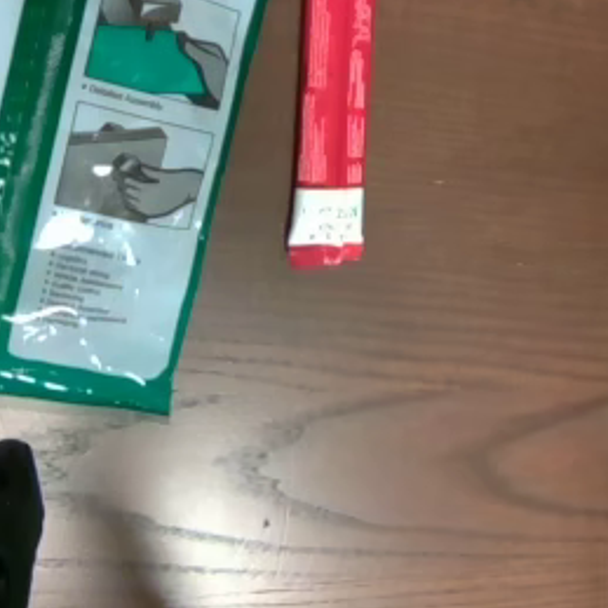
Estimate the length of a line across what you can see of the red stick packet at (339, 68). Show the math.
Real size ≈ 2.7 cm
Opposite edges: (304, 67), (370, 70)
Apparent size = √((370 − 304)² + (70 − 67)²) = 66 px
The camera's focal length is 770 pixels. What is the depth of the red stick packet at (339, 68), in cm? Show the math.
Depth = focal length × real size / apparent size = 770 × 2.7 / 66 = 31.5 cm
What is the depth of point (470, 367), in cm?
36.2
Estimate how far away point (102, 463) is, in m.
0.318
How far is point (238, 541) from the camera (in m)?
0.345
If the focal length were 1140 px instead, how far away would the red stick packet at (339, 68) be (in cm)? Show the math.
Depth = focal length × real size / apparent size = 1140 × 2.7 / 66 = 46.6 cm
